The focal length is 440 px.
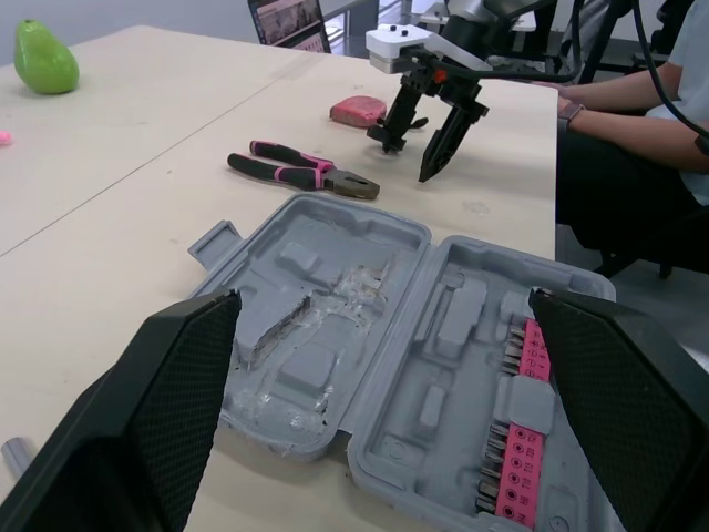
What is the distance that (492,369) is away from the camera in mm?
249

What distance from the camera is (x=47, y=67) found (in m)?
0.555

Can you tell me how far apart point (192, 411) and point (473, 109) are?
0.383 meters

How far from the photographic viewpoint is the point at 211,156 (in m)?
0.460

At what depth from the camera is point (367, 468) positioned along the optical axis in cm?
19.3

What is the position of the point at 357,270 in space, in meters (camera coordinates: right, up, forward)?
(0.003, -0.003, 0.312)

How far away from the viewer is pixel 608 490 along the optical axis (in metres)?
0.074

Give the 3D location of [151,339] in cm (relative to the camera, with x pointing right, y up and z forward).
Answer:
(-3.3, -1.2, 7.0)

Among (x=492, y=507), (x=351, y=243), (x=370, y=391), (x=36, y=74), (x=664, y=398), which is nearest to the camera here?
(x=664, y=398)

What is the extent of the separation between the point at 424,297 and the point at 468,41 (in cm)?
23.3

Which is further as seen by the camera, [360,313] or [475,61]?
[475,61]

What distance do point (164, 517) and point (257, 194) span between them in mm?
362

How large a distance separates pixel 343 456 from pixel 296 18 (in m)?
1.047

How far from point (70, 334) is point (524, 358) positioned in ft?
0.916

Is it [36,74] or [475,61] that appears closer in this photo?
[475,61]

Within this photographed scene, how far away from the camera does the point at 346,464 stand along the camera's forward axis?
21.4 centimetres

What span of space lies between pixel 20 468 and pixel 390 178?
0.352m

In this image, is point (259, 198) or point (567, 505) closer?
point (567, 505)

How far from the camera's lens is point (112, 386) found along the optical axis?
2.44 inches

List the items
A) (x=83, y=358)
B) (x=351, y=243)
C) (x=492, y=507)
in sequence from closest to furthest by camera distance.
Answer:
1. (x=492, y=507)
2. (x=83, y=358)
3. (x=351, y=243)

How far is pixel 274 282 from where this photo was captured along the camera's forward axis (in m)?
0.297

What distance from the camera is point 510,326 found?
274 millimetres

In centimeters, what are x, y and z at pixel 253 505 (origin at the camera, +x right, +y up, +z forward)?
(-4.6, -11.1, 20.0)
